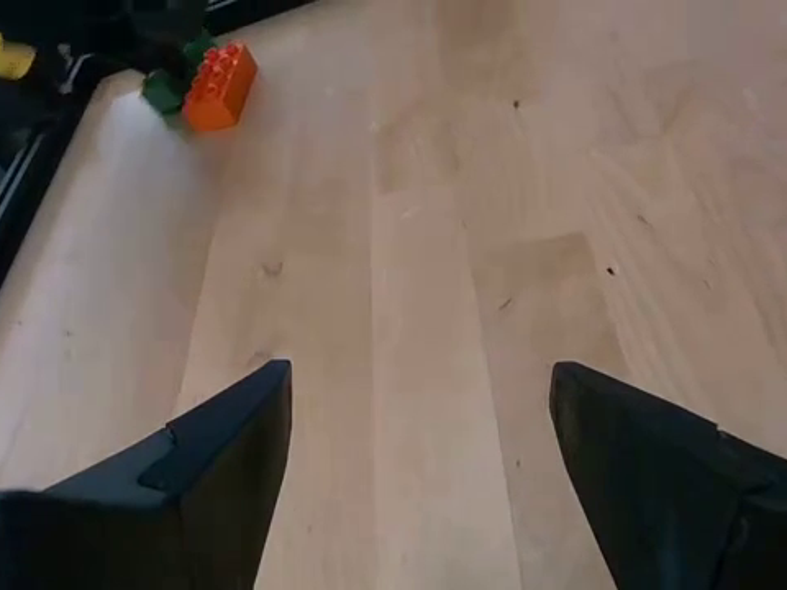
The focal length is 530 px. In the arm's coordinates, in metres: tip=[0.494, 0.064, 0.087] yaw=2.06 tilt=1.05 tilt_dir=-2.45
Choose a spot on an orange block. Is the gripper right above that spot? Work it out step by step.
Orange block: at (217, 95)
Where the gripper would land: (493, 514)
Error right in the picture ≈ -0.138 m
Error up in the picture ≈ 0.264 m
Picture right, in the arm's axes = (cos(yaw), sin(yaw)) = (cos(2.06), sin(2.06)) = (-0.470, 0.883)
Picture up, in the arm's axes = (-sin(yaw), cos(yaw)) = (-0.883, -0.470)
Move = error right * picture right + error up * picture up = -0.138 * (-0.470, 0.883) + 0.264 * (-0.883, -0.470) = (-0.168, -0.246) m
Goal = tip + move = (0.494, 0.064) + (-0.168, -0.246) = (0.326, -0.182) m
Distance to move = sqrt((-0.168)^2 + (-0.246)^2) = 0.298 m
Lined up (within 0.02 m)? 0.298 >= 0.02, so no
